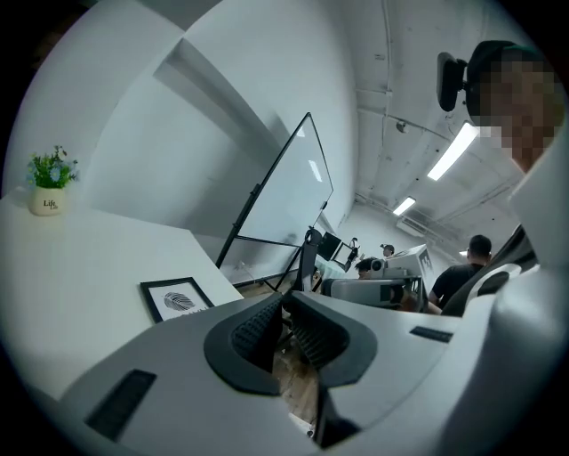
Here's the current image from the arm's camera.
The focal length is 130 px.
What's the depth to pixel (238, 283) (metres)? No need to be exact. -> 1.50 m
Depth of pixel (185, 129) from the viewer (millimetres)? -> 493 mm
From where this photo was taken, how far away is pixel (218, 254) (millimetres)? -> 1083 mm
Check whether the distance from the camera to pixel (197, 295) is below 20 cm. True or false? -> false
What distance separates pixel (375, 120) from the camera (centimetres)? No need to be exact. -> 159 cm
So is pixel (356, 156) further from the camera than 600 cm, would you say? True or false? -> false
